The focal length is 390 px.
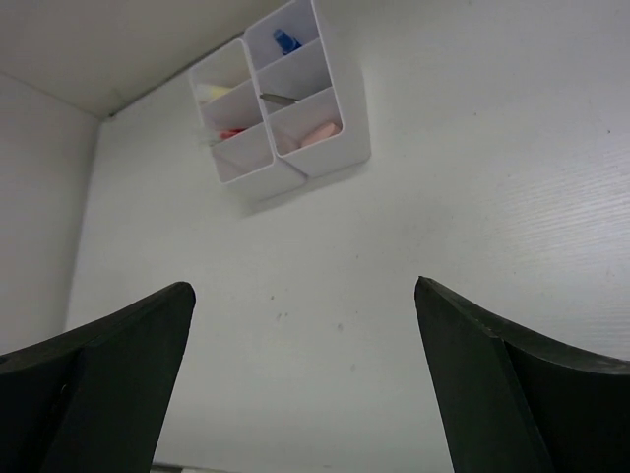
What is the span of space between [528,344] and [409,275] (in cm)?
33.8

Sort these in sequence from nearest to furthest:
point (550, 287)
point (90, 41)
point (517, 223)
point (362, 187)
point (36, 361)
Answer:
1. point (36, 361)
2. point (550, 287)
3. point (517, 223)
4. point (362, 187)
5. point (90, 41)

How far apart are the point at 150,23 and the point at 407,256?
64.9cm

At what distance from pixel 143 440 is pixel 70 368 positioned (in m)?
0.04

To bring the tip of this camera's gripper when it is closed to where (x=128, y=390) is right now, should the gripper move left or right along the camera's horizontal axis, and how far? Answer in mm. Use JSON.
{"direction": "left", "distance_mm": 43}

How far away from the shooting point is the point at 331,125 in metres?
0.47

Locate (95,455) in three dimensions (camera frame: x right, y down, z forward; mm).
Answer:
(-49, 48, 85)

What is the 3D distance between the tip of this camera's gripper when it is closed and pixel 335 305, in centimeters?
31.3

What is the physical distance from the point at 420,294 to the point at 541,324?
258mm

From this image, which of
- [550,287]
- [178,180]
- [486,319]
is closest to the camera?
[486,319]

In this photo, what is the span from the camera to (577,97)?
14.65 inches

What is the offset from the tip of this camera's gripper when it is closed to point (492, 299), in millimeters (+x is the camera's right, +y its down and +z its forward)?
(171, 37, 217)

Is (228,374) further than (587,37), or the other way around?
(228,374)

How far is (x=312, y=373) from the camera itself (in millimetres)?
448

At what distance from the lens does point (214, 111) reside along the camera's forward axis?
515 millimetres

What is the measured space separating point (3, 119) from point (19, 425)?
986 mm

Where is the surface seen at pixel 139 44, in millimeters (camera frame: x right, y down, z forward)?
(-349, -381, 756)

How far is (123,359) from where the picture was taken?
9.6 centimetres

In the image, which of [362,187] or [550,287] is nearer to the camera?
[550,287]

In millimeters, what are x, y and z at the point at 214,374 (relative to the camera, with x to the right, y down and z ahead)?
(-140, 184, 528)

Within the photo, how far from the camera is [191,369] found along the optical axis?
55.3 centimetres

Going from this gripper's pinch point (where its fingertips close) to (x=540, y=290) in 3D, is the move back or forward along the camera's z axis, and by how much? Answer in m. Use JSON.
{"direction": "forward", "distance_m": 0.198}

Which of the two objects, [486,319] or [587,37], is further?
[587,37]

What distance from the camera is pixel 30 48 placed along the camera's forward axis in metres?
0.76

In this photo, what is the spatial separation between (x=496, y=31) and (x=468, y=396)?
46.7 centimetres

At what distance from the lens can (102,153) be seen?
882 mm

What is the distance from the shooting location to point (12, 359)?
0.08 metres
